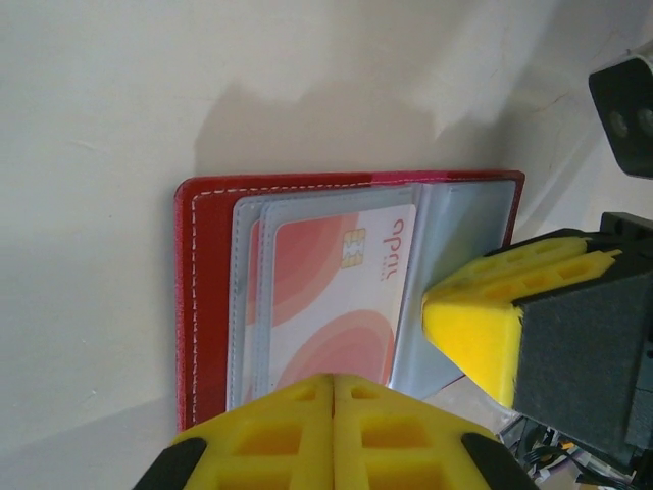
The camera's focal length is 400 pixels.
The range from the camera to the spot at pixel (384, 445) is 0.073 m.
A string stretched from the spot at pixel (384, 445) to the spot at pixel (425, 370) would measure 0.101 m.
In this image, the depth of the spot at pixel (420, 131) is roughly 0.132 m.
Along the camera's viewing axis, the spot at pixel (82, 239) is 0.077 m out.
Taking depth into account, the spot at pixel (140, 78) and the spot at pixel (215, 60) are 0.016 m apart.
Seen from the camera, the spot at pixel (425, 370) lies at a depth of 0.168 m.
